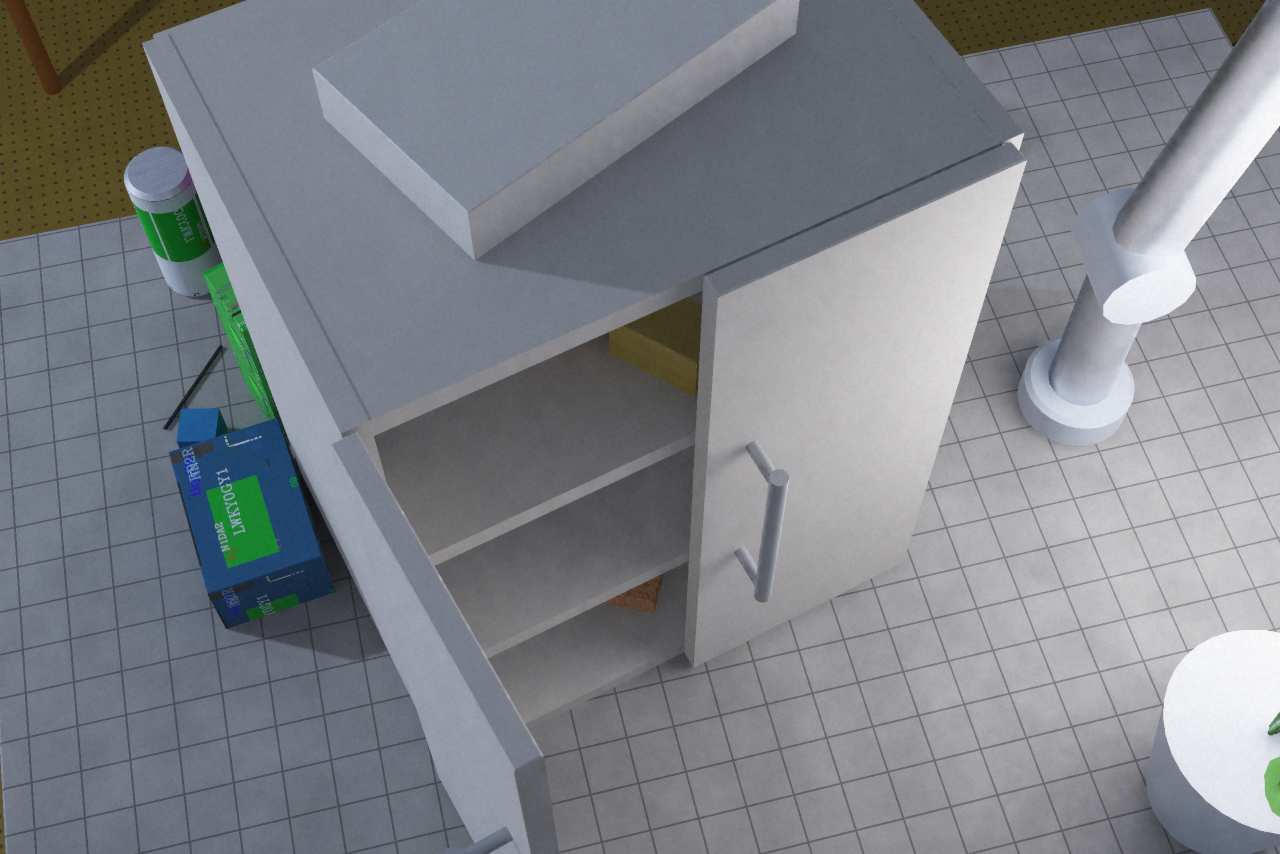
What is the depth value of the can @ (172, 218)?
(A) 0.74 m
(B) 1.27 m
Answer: (B)
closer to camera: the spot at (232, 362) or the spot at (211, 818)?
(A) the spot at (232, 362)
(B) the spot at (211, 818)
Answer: (B)
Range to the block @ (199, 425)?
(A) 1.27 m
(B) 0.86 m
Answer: (A)
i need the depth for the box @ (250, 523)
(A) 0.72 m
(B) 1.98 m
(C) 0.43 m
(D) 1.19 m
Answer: (D)
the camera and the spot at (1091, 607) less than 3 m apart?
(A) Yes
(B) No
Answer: (A)
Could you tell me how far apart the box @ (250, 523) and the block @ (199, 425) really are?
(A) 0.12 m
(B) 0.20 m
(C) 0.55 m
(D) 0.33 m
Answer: (A)
